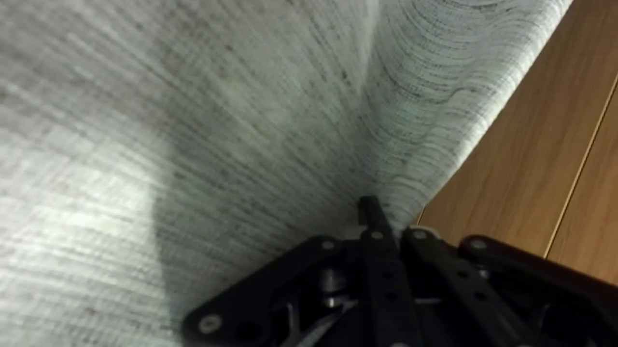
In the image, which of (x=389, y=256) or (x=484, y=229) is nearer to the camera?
(x=389, y=256)

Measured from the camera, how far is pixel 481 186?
0.916 m

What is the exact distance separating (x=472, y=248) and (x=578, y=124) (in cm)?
87.1

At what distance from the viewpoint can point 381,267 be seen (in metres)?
0.101

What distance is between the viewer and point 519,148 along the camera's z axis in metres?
0.865

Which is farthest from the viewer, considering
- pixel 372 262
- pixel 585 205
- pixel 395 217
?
pixel 585 205

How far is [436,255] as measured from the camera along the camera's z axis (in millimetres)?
110

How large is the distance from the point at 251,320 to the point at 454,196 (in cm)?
96.7

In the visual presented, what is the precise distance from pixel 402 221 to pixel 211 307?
80 millimetres

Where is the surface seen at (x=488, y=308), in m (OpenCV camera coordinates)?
(0.042, 0.032, 0.084)

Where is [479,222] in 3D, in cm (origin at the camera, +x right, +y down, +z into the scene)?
(43.3, 12.3, 90.7)

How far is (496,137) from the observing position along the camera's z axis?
90.8 centimetres

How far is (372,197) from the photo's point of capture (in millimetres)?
160

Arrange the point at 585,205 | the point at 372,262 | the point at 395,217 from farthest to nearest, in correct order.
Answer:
1. the point at 585,205
2. the point at 395,217
3. the point at 372,262

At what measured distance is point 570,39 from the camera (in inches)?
32.40

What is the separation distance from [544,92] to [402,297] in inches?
37.51

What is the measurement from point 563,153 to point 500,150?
0.436ft

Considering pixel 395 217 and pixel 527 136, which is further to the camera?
pixel 527 136

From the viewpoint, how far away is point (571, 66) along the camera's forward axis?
32.03 inches

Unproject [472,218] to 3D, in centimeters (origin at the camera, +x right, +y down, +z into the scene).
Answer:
(42.1, 11.5, 92.1)

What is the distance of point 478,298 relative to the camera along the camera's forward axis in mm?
88

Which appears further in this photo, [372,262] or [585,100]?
[585,100]

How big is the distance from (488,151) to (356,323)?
947 millimetres
